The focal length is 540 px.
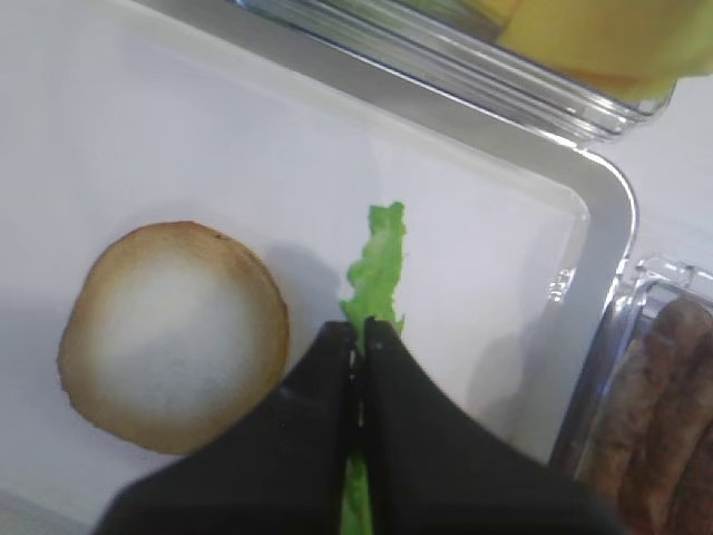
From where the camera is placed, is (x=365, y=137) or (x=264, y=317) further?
(x=365, y=137)

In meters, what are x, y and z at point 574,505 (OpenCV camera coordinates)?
(0.020, 0.024, 0.052)

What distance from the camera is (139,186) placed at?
25.8cm

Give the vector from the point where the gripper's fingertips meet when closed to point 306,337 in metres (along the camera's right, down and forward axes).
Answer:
(-0.024, 0.015, 0.132)

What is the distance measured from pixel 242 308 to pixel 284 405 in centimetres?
16.1

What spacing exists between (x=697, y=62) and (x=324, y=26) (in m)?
0.146

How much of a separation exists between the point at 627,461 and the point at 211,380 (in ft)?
0.539

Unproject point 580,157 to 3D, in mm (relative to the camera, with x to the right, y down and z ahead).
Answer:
(101, -42, 249)

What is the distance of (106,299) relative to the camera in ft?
0.764

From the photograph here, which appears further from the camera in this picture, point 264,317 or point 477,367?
point 477,367

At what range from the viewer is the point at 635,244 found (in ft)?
0.879

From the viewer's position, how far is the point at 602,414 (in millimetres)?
194

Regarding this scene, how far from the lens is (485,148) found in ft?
0.877

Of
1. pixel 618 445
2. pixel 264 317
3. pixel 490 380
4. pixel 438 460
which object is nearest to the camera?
pixel 438 460

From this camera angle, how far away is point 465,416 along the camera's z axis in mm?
77

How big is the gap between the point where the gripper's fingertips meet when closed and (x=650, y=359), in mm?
123

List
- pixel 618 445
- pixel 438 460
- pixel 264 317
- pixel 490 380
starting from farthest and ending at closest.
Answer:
pixel 490 380, pixel 264 317, pixel 618 445, pixel 438 460

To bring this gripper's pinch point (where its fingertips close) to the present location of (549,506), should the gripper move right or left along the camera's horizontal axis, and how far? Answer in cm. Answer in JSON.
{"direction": "right", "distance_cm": 1.8}

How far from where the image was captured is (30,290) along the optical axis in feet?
0.819

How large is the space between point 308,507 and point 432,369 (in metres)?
0.212

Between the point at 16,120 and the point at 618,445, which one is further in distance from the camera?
the point at 16,120

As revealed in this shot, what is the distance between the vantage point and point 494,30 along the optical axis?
0.249m

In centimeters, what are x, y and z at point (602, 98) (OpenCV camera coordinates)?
(9.3, -5.9, 21.1)

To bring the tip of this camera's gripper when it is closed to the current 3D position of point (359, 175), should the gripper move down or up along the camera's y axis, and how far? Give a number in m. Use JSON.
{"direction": "up", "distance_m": 0.062}

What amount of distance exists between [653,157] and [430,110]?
11.6 centimetres

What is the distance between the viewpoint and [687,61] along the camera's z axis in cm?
19.5

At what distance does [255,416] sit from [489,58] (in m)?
0.186
